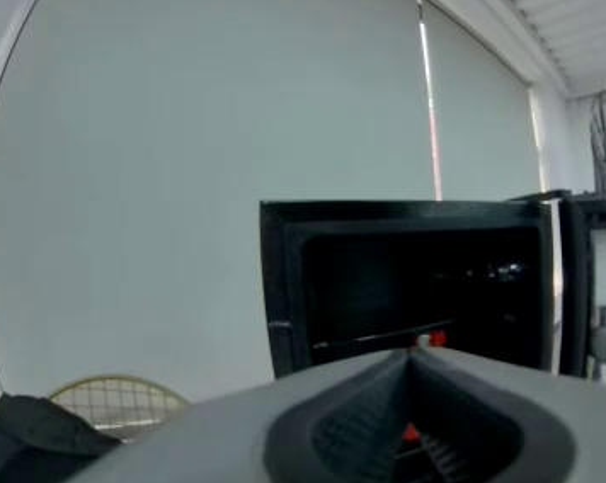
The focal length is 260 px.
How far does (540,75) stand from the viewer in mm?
1462

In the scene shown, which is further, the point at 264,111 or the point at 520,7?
the point at 520,7

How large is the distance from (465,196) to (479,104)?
694 mm

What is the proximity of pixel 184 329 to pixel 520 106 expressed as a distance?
8.752ft

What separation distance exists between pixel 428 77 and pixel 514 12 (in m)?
1.22

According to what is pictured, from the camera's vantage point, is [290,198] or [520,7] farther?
[520,7]

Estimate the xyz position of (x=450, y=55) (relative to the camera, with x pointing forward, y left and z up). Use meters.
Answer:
(1.152, -0.811, 1.161)

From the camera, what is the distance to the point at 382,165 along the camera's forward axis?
39.23 inches

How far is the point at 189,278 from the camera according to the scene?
2.588 feet

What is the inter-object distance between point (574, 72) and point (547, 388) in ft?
11.85

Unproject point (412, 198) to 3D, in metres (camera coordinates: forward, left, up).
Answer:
(1.059, -0.480, 0.195)

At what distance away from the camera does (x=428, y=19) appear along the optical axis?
1.09m

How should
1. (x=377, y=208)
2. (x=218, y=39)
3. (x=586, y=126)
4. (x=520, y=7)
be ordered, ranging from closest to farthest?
1. (x=377, y=208)
2. (x=218, y=39)
3. (x=520, y=7)
4. (x=586, y=126)

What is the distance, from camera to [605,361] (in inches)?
3.05

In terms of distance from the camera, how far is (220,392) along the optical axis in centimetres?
81.5

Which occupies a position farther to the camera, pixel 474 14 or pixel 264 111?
pixel 474 14

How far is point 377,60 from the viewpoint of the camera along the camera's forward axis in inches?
38.40

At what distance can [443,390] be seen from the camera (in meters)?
0.08

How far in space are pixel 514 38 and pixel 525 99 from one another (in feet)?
1.99

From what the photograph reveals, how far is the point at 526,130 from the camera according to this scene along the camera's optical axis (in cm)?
152.2

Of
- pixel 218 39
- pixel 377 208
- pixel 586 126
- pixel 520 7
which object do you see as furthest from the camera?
pixel 586 126

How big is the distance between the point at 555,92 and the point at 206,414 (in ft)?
11.20

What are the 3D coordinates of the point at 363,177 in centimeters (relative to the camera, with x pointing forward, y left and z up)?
(96.9, -22.7, 25.1)
